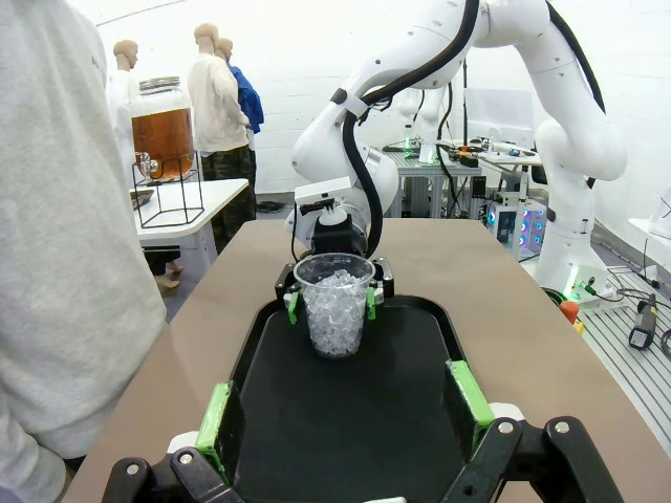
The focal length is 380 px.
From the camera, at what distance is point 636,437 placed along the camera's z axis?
0.278 meters

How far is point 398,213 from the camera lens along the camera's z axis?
261.6 cm

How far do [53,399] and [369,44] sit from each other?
3728 mm

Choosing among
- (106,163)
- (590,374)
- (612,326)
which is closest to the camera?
(590,374)

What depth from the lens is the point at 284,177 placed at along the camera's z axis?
3867mm

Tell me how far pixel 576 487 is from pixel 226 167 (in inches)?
89.99

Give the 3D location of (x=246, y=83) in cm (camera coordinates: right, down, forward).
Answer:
(-57.7, -112.3, 222.0)

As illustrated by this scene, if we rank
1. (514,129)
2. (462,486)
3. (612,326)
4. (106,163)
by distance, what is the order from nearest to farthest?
(462,486) < (106,163) < (612,326) < (514,129)

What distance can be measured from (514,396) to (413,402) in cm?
11.6

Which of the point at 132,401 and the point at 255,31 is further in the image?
the point at 255,31

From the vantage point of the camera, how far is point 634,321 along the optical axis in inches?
25.85

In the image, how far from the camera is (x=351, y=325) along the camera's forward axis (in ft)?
1.430

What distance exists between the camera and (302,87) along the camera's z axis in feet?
11.347

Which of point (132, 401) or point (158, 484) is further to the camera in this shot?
point (132, 401)

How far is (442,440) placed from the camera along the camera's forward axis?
1.068 ft

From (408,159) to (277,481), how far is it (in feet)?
7.647

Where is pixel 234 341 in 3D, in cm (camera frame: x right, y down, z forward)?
(-13.6, 11.0, 48.5)

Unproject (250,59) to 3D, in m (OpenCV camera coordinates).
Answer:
(-0.857, -1.967, 3.340)

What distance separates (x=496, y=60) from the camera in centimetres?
342.7

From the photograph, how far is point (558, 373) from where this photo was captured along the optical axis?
0.394 m

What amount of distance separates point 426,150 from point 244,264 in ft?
6.301

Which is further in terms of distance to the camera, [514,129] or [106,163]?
[514,129]

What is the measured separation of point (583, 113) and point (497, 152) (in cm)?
200.7
